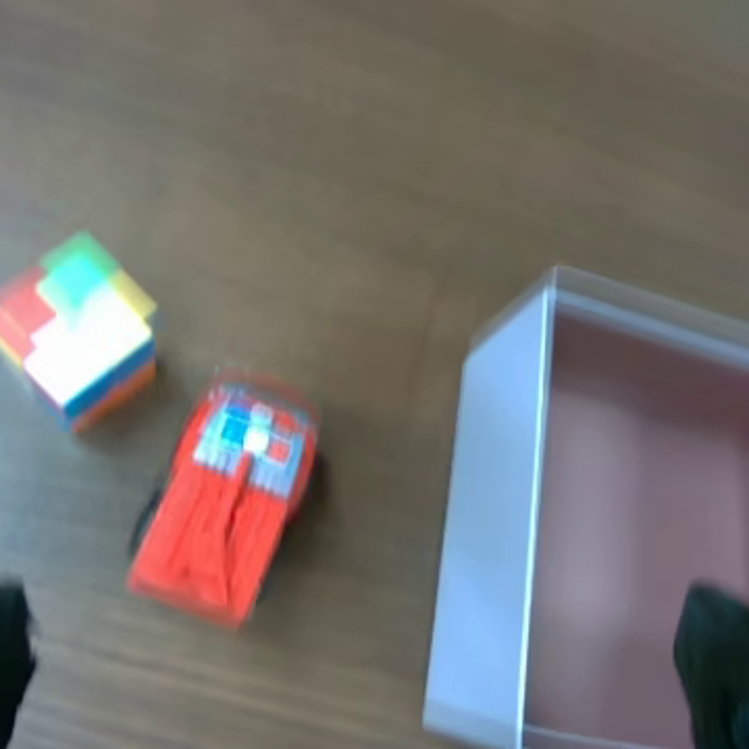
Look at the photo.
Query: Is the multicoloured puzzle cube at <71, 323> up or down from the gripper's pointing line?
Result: down
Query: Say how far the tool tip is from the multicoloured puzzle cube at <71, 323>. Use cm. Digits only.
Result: 22.8
